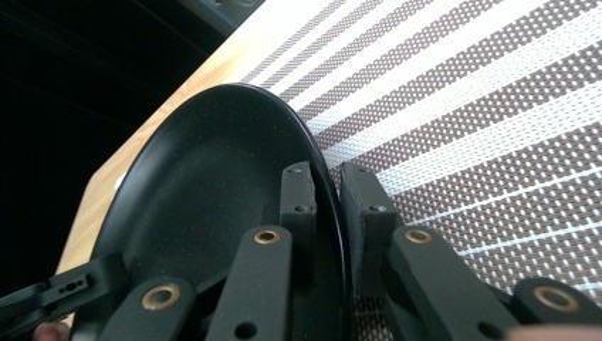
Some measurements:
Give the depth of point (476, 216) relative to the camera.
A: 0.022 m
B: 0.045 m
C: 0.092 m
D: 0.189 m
C: 0.092 m

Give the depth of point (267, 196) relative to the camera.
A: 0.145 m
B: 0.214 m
A: 0.145 m

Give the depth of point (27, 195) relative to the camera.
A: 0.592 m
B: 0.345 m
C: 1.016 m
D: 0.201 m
C: 1.016 m

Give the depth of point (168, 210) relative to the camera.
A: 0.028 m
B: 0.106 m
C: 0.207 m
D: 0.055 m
C: 0.207 m

